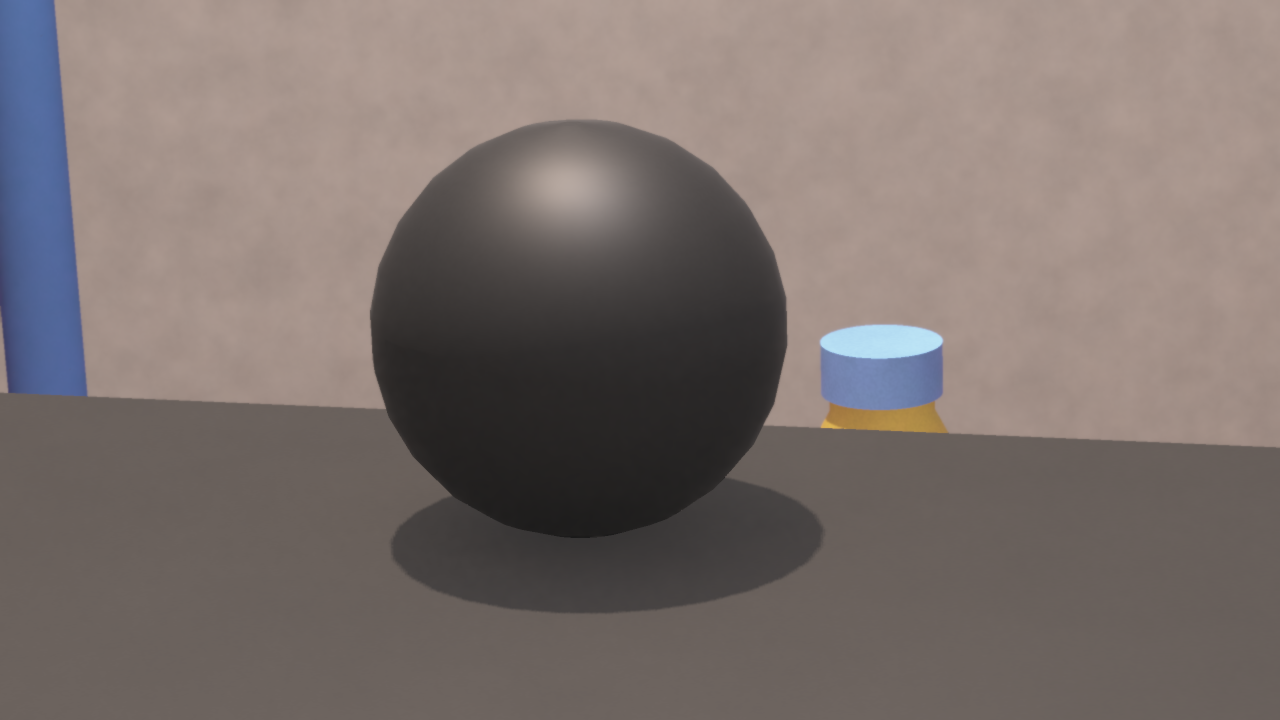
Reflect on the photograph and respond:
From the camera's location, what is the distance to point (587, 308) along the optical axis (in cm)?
49.1

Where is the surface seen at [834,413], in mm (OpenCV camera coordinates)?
(48, 13, 804)

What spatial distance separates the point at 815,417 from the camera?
337.4 centimetres

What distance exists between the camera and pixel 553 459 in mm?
498

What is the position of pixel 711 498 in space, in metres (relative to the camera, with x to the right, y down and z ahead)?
(0.012, 0.023, 0.545)

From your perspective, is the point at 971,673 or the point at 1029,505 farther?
the point at 1029,505

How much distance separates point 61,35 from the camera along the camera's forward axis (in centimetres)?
329.2

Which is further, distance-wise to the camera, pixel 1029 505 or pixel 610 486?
pixel 1029 505

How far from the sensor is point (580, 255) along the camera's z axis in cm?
49.3

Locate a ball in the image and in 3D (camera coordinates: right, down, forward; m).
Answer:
[578,328], at (-0.009, -0.005, 0.491)

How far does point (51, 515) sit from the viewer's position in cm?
54.8

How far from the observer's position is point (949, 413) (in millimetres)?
3367

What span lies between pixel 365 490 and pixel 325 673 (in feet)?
0.28

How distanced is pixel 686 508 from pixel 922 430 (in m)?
0.27

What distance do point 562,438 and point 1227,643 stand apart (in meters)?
0.10

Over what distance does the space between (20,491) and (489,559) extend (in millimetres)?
93

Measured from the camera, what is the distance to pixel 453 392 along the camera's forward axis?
49.9 centimetres
